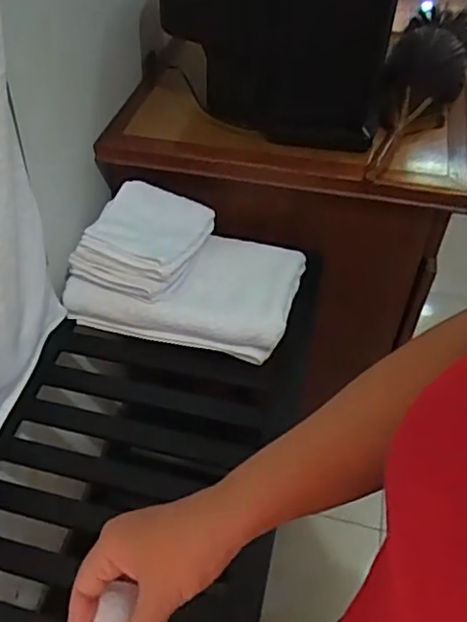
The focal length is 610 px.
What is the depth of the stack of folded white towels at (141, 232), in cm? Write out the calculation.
Opposite edges: (86, 228), (186, 267)
True size ≈ 16.5 cm
Apparent size = √((186 - 86)² + (267 - 228)²) = 107 px
Depth = focal length · true size / apparent size = 610 · 16.5 / 107 = 94.1 cm
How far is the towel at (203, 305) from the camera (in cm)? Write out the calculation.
Opposite edges: (67, 279), (286, 328)
True size ≈ 35.7 cm
Apparent size = √((286 - 67)² + (328 - 279)²) = 224 px
Depth = focal length · true size / apparent size = 610 · 35.7 / 224 = 97.2 cm
